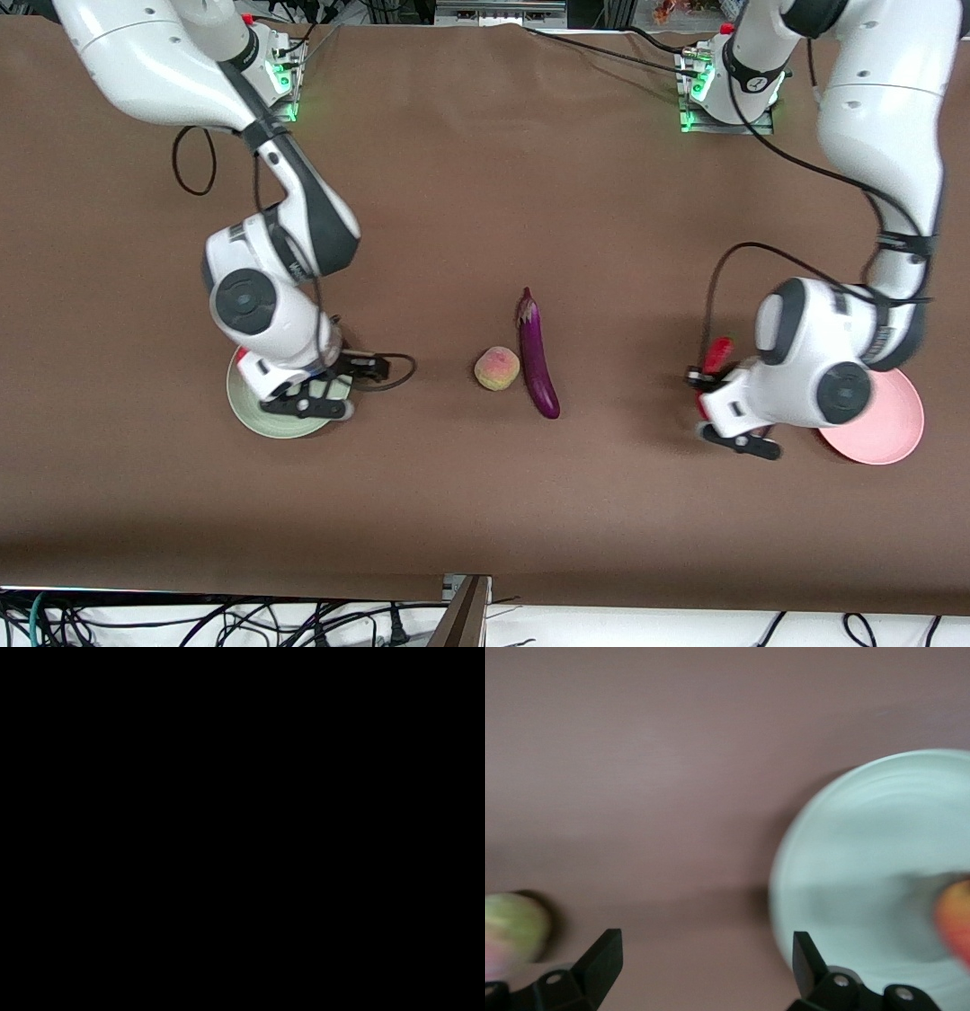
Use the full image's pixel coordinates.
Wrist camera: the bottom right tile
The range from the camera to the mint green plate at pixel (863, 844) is 25.1cm.
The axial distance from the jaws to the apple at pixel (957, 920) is 4.8cm.
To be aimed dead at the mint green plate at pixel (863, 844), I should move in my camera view up.
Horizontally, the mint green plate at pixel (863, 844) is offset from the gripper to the right.
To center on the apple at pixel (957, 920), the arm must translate right.
